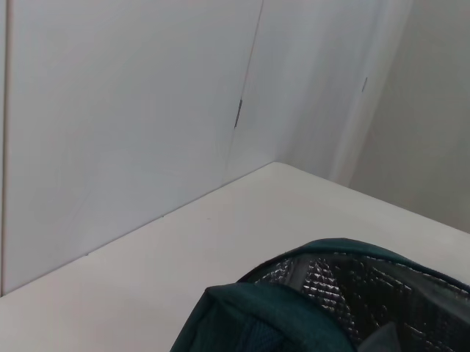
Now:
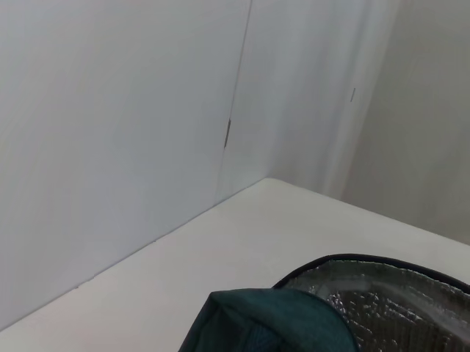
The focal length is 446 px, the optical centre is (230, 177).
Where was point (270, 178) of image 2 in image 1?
[278, 162]
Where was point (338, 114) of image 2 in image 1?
[348, 102]
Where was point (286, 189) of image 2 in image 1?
[293, 174]
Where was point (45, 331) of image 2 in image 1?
[54, 295]
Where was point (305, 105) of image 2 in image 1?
[316, 90]
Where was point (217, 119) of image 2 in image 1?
[228, 98]
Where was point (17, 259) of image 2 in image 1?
[30, 222]
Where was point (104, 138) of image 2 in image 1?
[118, 107]
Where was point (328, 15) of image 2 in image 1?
out of view
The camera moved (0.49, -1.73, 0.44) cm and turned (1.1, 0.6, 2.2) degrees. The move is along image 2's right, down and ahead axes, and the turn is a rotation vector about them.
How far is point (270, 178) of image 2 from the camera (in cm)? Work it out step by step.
Match in image 1: (278, 162)
Lens distortion: small
Corrected for the turn = (278, 162) rotated by (-1.1, -0.6, -2.2) degrees = (273, 169)
Disparity in y = 169 - 178 = -9 px, too small to triangulate
Depth ≈ 90.5 cm
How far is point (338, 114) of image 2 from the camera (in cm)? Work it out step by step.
Match in image 1: (348, 102)
Lens distortion: small
Corrected for the turn = (348, 102) rotated by (-1.1, -0.6, -2.2) degrees = (340, 107)
Disparity in y = 107 - 114 = -7 px, too small to triangulate
Depth ≈ 114.0 cm
